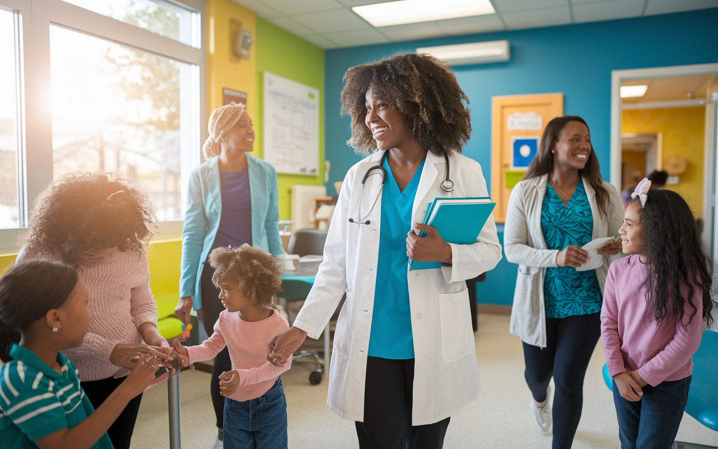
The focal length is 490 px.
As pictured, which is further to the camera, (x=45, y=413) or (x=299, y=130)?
(x=299, y=130)

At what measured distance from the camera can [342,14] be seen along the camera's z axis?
4543mm

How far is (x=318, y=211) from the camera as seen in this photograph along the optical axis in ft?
17.4

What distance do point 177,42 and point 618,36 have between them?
3.98m

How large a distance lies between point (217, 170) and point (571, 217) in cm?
160

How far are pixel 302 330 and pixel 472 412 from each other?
1.84m

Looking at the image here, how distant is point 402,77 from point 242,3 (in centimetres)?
344

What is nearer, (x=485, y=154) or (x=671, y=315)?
(x=671, y=315)

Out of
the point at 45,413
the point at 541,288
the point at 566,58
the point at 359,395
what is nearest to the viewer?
the point at 45,413

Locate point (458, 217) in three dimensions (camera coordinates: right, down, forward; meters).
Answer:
(0.25, -0.02, 1.23)

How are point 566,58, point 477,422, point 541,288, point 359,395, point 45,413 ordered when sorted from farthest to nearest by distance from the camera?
point 566,58, point 477,422, point 541,288, point 359,395, point 45,413

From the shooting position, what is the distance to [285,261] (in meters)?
2.97

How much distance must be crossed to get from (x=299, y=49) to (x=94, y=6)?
2351 millimetres

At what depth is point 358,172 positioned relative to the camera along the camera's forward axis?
143cm

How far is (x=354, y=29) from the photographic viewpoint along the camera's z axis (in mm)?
4973

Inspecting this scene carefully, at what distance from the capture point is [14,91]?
284 centimetres

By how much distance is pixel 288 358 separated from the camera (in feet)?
4.51

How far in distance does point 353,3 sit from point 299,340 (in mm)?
3682

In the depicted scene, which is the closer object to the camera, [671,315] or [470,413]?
[671,315]

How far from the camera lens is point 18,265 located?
1.09 m

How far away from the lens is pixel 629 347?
1.55 metres

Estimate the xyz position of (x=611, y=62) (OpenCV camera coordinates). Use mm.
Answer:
(2412, -1545, 4695)

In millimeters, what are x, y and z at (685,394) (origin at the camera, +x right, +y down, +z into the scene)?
(986, 513, 1487)
